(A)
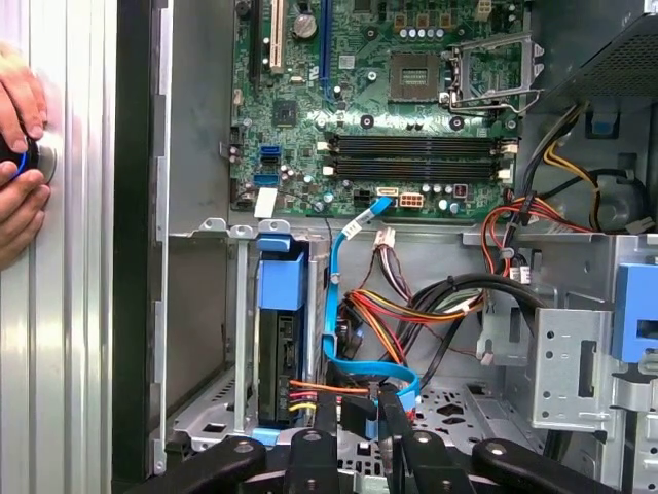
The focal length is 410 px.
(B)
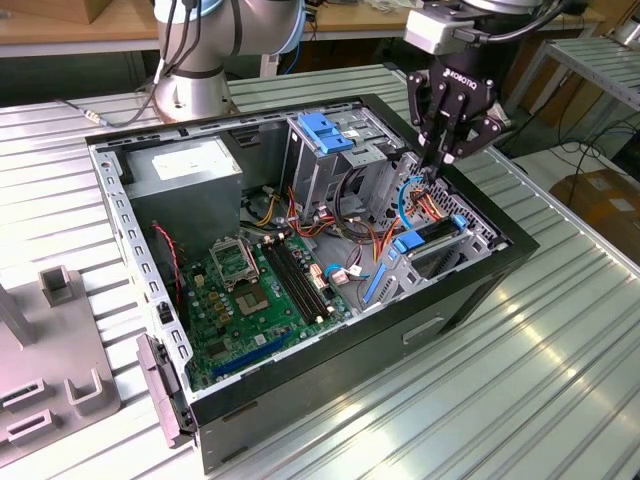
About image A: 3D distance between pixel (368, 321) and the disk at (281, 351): 9.6 centimeters
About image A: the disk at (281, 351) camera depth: 22.2 centimeters
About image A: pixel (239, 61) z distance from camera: 35.6 centimeters
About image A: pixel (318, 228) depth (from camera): 36.2 centimeters
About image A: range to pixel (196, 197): 30.4 centimeters
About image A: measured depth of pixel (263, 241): 21.0 centimeters
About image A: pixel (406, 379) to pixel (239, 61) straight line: 29.8 centimeters
